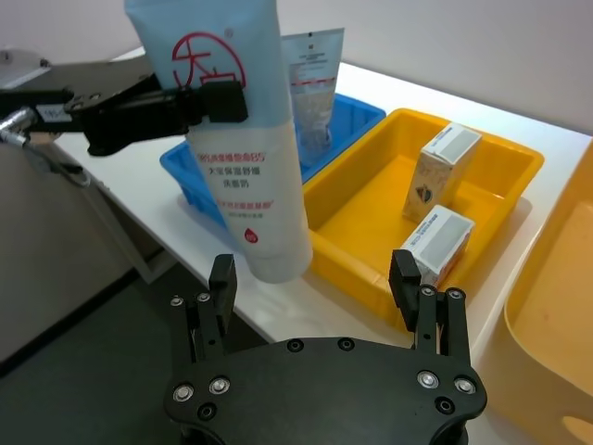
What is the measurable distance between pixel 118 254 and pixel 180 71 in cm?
116.4

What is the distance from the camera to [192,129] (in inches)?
7.20

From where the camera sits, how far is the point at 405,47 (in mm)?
591

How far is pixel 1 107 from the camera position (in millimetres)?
198

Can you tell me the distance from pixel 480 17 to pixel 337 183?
319 millimetres

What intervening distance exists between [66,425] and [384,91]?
1180 mm

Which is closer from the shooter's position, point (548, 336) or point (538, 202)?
point (548, 336)

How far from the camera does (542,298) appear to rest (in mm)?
341

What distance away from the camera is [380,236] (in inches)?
15.79

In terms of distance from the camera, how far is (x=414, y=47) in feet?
1.900

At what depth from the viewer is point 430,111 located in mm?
556

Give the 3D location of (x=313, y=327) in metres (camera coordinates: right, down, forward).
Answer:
(0.015, 0.101, 0.344)

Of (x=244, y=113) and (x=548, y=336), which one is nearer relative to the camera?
(x=244, y=113)

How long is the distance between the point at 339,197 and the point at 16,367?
49.37 inches

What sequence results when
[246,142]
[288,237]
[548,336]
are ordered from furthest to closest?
1. [548,336]
2. [288,237]
3. [246,142]

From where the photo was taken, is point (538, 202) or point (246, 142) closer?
point (246, 142)

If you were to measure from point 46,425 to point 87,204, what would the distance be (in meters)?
0.629

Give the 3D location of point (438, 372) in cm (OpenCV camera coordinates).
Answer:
(4.4, 4.8, 11.4)

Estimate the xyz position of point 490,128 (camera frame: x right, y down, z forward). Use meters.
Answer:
(0.271, -0.130, 0.509)

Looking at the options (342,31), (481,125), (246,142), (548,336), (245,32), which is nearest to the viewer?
(245,32)

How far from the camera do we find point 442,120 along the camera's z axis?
0.420 metres

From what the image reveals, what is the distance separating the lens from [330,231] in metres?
0.418

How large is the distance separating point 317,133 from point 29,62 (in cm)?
29.5
